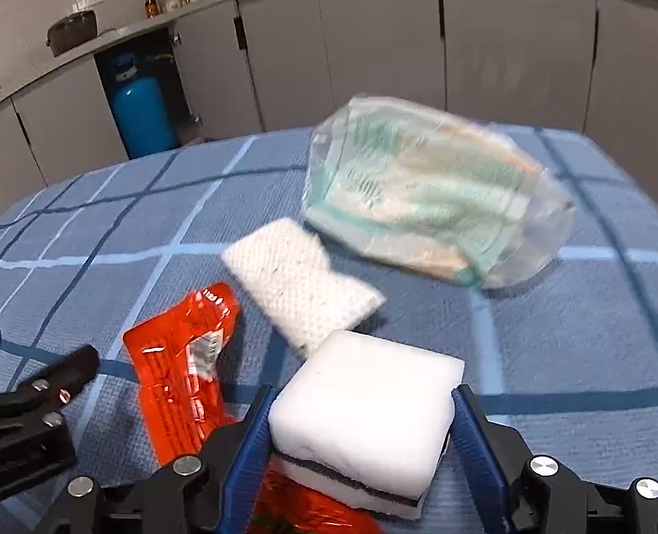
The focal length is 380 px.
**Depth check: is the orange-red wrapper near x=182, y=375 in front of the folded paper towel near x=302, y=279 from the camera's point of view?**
Yes

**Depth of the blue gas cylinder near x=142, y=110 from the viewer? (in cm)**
The camera is separated from the blue gas cylinder near x=142, y=110 by 155.4 centimetres.

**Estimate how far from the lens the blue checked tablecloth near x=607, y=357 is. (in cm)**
The estimated depth of the blue checked tablecloth near x=607, y=357 from the camera is 14.6 centimetres.

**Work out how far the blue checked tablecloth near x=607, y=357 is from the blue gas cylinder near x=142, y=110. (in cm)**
A string stretched from the blue checked tablecloth near x=607, y=357 to the blue gas cylinder near x=142, y=110 would measure 192.1 centimetres.

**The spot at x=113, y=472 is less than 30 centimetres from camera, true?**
Yes

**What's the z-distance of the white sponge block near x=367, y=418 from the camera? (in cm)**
From the viewpoint of this photo, the white sponge block near x=367, y=418 is 10.0 centimetres away.

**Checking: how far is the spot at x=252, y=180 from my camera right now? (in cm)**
The distance between the lens and the spot at x=252, y=180 is 32.3 centimetres.

